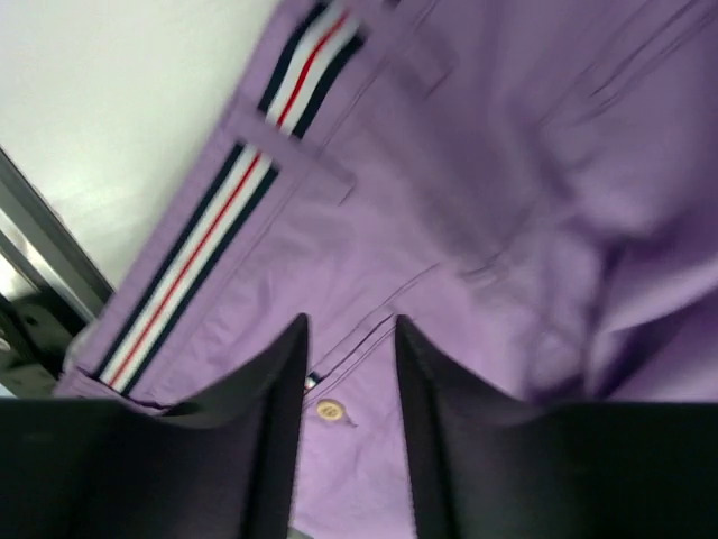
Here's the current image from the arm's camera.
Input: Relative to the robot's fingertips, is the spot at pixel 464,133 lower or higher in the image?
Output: The spot at pixel 464,133 is higher in the image.
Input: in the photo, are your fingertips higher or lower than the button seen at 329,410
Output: In the photo, the fingertips appear higher than the button seen at 329,410.
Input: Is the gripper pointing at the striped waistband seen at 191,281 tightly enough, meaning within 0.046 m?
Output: no
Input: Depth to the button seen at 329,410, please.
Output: 0.24 m.
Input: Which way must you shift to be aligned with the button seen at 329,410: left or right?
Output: It's left for the button seen at 329,410.
